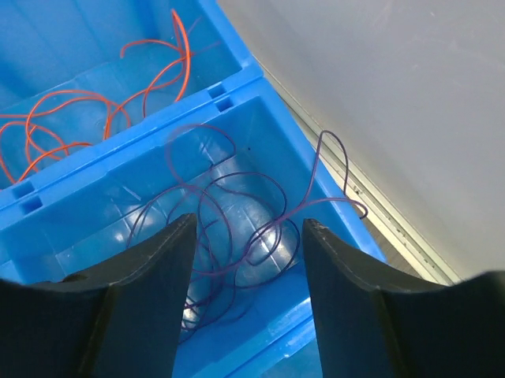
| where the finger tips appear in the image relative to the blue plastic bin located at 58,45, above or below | Below. |
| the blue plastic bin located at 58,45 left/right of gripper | Left. |
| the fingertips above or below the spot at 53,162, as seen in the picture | Below. |
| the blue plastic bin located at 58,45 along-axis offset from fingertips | 187 mm. |
